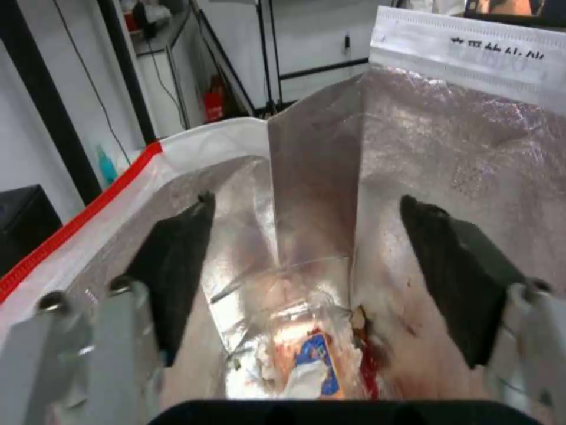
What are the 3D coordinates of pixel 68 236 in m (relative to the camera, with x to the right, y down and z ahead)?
(-0.137, 0.012, 0.183)

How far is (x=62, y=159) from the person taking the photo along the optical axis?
2.518 feet

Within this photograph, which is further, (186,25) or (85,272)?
(186,25)

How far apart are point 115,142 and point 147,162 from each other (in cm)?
106.7

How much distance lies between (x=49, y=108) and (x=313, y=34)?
2.39 meters

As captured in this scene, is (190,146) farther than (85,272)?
Yes

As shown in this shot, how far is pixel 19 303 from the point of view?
0.16m

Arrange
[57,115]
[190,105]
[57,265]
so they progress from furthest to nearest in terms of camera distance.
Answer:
1. [190,105]
2. [57,115]
3. [57,265]

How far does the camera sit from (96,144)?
100.4cm

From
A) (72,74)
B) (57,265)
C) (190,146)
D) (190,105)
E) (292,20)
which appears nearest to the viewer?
(57,265)

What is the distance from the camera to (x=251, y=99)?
9.583 feet

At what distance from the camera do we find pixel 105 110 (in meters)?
1.09

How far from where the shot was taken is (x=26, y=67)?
660 mm

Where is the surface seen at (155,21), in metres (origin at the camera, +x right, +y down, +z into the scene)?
(-0.781, -0.865, 1.748)

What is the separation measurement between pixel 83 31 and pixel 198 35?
162.3 centimetres

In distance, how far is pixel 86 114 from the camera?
971 millimetres

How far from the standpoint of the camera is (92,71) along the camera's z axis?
104.8cm

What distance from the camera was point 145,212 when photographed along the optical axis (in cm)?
22.5

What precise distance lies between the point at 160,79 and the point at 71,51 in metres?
0.73

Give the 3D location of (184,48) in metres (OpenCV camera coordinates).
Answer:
(-0.705, -0.865, 2.043)

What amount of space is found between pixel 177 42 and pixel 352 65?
1.71 metres

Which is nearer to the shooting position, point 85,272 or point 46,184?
point 85,272

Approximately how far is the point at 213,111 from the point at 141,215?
100.26 inches
